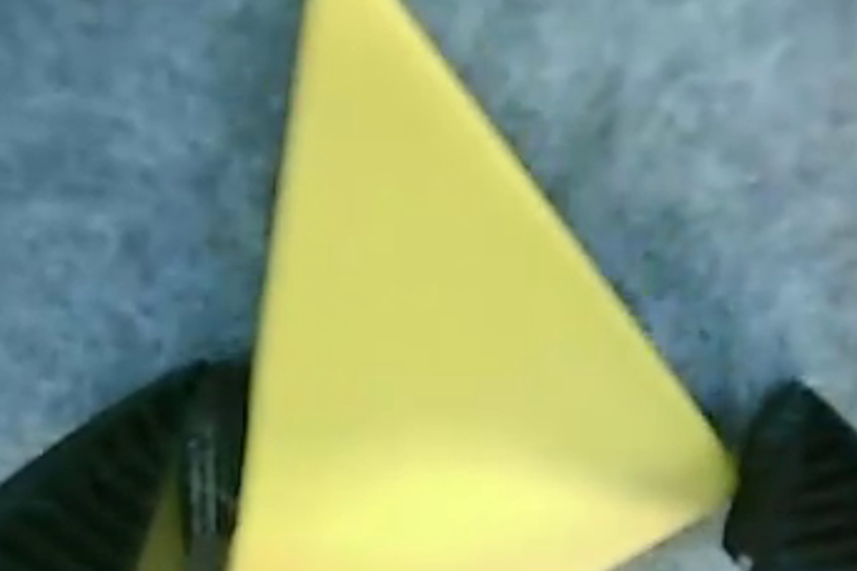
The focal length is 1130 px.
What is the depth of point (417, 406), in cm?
10.6
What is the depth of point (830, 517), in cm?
9.4
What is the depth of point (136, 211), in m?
0.110
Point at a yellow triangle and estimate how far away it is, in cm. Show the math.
Position in the image: (474, 437)
Edge pixels: (260, 346), (692, 405)
Span in the image = sqrt((692 - 260)^2 + (405 - 346)^2) = 436 px
Actual span: about 4.1 cm
Depth = focal length * actual span / span in the image = 1130 * 4.1 / 436 = 10.6 cm
